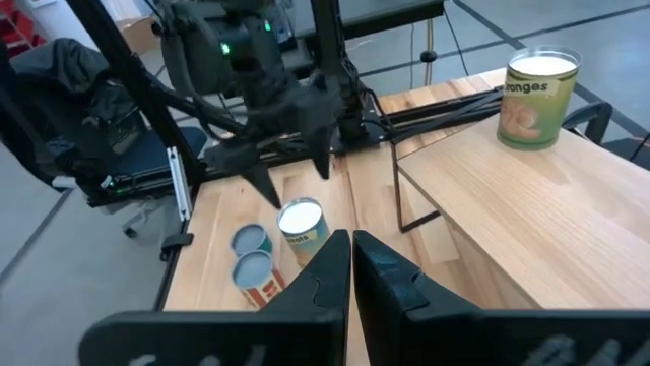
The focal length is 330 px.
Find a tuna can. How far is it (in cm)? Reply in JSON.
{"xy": [258, 280], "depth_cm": 46.5}
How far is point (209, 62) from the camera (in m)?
0.273
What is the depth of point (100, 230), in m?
1.975
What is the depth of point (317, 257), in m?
0.082
